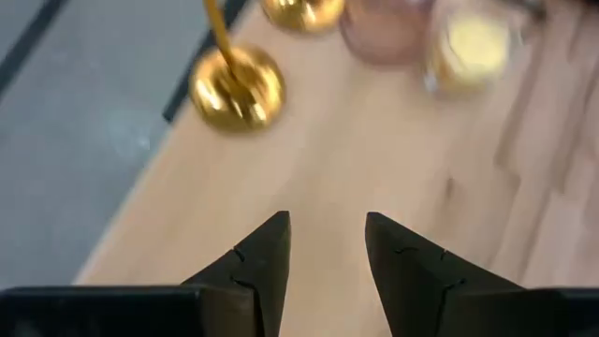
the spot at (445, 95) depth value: 22.8 cm.
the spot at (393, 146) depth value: 21.8 cm.
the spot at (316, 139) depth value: 21.5 cm.
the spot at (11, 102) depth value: 115.0 cm.
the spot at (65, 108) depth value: 116.0 cm.
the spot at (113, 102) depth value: 117.4 cm.
